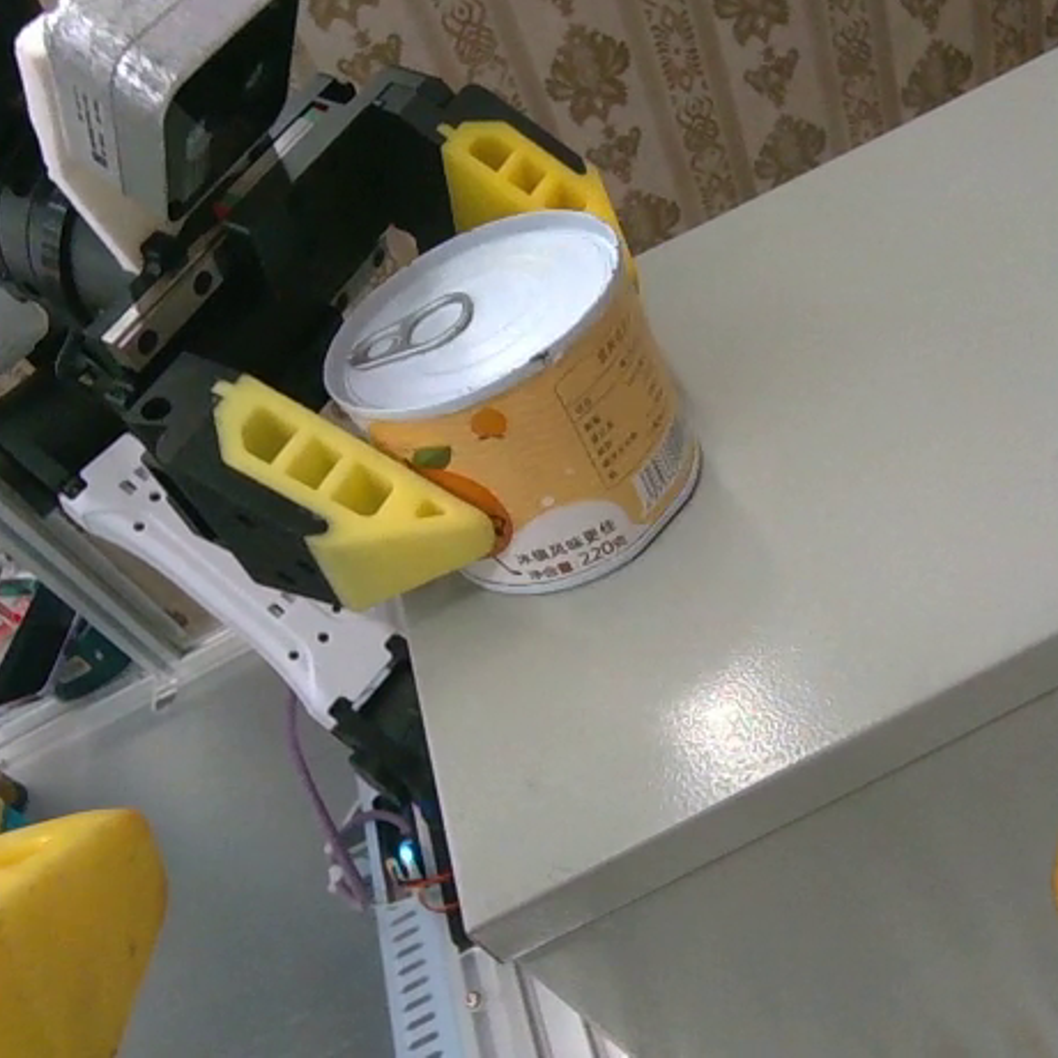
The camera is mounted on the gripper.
### gripper aperture needed for the plain-lidded tin at 502,366 (m)? Round it. Tell me briefly.
Something like 0.06 metres.

### What size is the plain-lidded tin at 502,366 along its longest edge (m)? Round it. Tell me briefly.
Looks like 0.09 metres.

